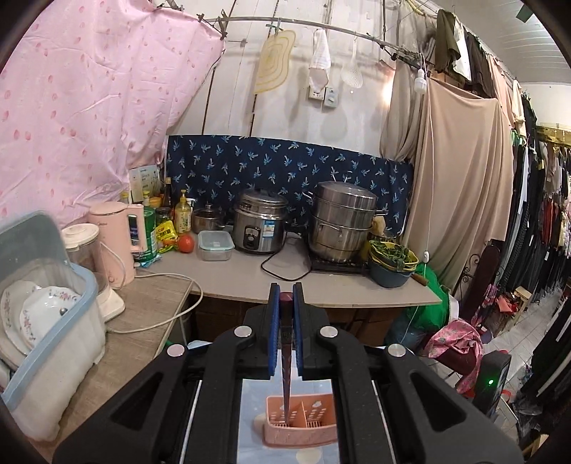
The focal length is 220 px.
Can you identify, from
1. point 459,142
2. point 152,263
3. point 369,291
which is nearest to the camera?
point 152,263

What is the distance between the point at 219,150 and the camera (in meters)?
1.075

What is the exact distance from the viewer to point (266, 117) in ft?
3.698

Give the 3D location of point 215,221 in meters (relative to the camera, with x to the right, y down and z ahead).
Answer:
(-0.350, -0.050, 1.055)

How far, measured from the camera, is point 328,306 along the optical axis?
724mm

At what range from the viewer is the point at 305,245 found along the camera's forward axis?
1183mm

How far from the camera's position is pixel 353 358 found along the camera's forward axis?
0.061 meters

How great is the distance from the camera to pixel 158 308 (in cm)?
50.2

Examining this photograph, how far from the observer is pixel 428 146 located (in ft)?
3.233

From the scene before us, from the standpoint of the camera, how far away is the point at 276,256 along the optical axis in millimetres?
1005

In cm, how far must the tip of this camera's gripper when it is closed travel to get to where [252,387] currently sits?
43.5

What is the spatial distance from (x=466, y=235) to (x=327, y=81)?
1243 millimetres

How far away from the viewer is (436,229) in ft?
3.750

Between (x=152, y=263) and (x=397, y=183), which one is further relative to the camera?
(x=397, y=183)

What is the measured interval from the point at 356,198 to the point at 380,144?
0.669 metres

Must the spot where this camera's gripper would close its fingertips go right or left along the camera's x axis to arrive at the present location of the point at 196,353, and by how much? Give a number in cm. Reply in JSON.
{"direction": "left", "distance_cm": 3.3}

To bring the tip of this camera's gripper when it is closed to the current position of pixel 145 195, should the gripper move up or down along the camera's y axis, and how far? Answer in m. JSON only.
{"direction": "up", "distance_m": 0.186}

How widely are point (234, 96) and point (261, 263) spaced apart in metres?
0.939

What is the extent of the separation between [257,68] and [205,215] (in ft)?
2.941

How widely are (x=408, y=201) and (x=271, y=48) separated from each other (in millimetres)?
1147

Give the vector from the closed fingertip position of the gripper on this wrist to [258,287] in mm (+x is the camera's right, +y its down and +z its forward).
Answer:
(-96, 162, 623)

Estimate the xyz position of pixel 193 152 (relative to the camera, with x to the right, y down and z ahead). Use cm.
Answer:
(-50.2, -42.8, 106.8)

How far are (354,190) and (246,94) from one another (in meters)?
0.828

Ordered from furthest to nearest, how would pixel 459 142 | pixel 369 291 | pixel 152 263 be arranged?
pixel 459 142, pixel 369 291, pixel 152 263

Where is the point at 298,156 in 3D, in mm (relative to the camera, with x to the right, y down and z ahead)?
(63, -395, 1110)

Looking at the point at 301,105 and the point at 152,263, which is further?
the point at 301,105
